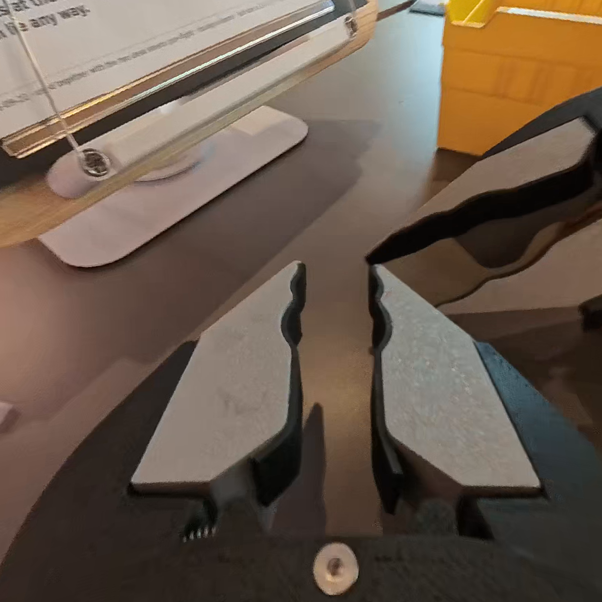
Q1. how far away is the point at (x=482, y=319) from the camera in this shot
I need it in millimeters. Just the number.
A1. 123

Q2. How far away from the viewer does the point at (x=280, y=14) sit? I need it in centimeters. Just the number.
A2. 23.6

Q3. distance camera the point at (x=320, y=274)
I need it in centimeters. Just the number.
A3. 24.3

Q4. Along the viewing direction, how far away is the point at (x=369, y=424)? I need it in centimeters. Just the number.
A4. 18.0

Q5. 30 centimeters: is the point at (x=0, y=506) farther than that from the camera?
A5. no

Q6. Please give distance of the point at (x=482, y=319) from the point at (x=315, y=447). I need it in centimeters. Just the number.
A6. 9.8

